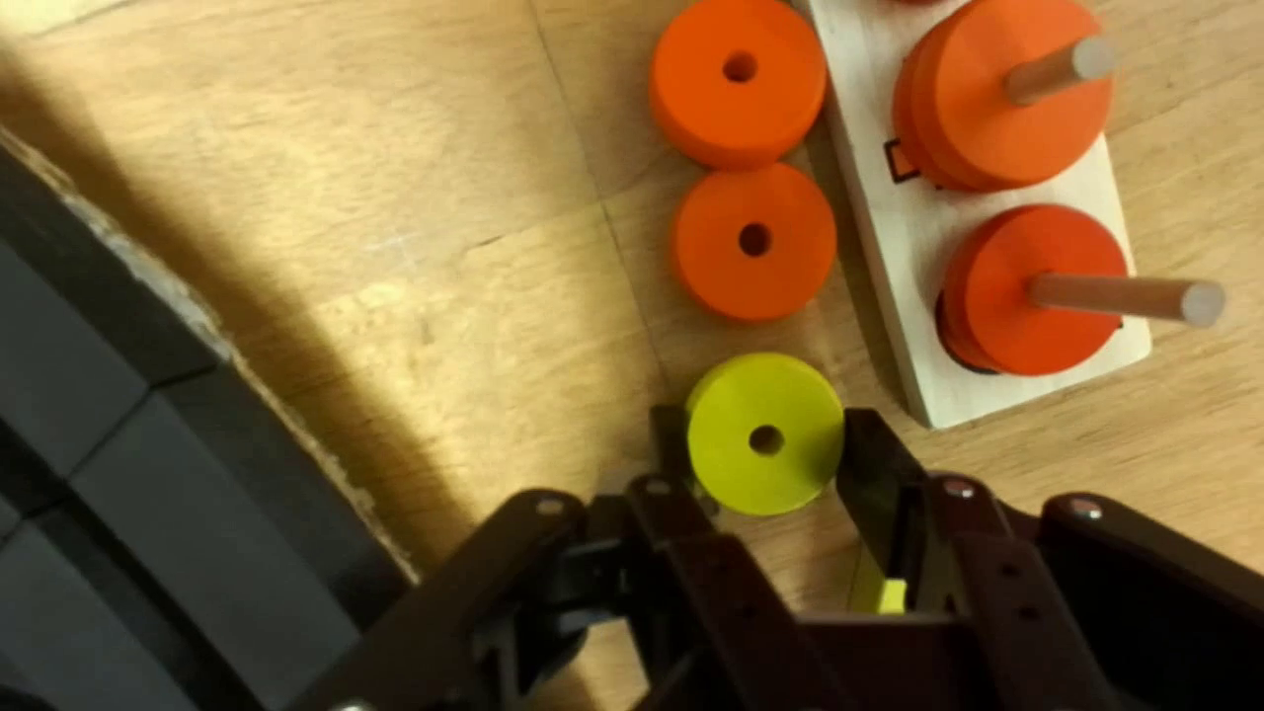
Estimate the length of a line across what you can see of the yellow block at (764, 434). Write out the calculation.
Real span ≈ 3.5 cm
Edge pixels: (764, 354), (764, 514)
Span in pixels = 514 − 354 = 160 px
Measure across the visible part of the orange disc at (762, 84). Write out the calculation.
Real span ≈ 3.7 cm
Edge pixels: (650, 84), (826, 84)
Span in pixels = 826 − 650 = 176 px
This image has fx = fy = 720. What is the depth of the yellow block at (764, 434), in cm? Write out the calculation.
Distance = focal length × real span / span in pixels = 720 × 3.5 / 160 = 15.8 cm
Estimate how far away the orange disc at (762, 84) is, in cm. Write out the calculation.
Distance = focal length × real span / span in pixels = 720 × 3.7 / 176 = 15.1 cm
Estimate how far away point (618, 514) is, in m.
0.126
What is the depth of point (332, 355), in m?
0.172
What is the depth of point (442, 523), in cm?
17.8
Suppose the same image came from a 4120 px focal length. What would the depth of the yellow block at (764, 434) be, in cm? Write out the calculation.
Distance = focal length × real span / span in pixels = 4120 × 3.5 / 160 = 90.1 cm
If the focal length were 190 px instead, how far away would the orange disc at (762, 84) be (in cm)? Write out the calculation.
Distance = focal length × real span / span in pixels = 190 × 3.7 / 176 = 4.0 cm
